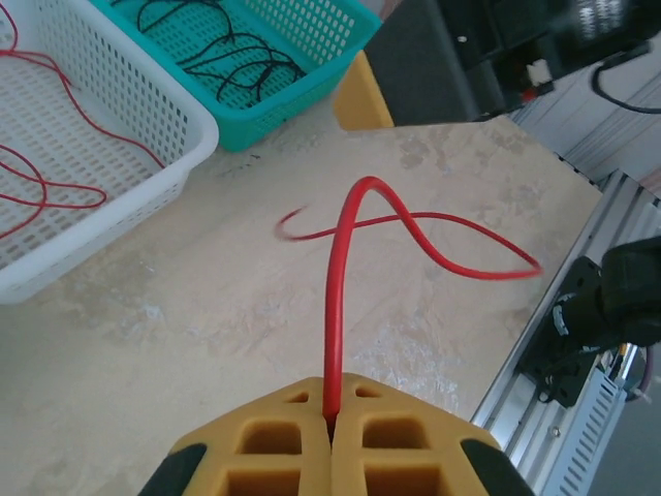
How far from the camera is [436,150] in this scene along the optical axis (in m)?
0.567

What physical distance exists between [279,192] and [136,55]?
0.198 meters

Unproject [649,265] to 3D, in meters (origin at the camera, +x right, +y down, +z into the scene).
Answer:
(0.297, 0.018, 0.366)

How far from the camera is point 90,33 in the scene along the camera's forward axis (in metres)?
0.405

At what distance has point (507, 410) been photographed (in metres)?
0.422

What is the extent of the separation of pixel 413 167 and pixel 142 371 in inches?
15.82

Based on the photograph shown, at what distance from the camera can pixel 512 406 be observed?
16.72 inches

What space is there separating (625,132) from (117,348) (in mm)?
735

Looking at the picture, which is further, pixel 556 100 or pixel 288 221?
pixel 556 100

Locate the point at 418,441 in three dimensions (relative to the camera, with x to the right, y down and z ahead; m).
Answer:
(0.016, 0.034, 0.069)

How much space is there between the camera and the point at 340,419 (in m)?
0.070

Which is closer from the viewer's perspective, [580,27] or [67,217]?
[580,27]

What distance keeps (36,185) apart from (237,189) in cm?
20.1

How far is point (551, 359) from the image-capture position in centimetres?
45.2

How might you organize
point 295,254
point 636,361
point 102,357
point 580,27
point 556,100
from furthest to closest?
point 556,100 > point 636,361 > point 295,254 > point 102,357 > point 580,27

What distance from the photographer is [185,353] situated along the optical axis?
374mm

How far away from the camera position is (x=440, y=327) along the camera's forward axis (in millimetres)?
447
